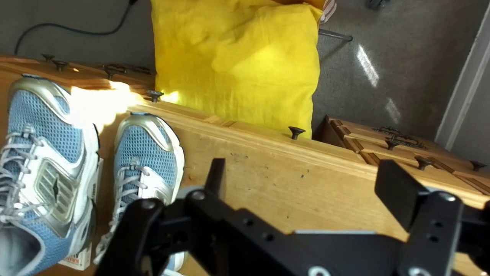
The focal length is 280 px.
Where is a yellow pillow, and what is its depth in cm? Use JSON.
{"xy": [237, 61], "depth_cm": 59.2}
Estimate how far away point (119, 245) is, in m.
0.09
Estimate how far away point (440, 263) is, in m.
0.07
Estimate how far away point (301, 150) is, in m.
0.41
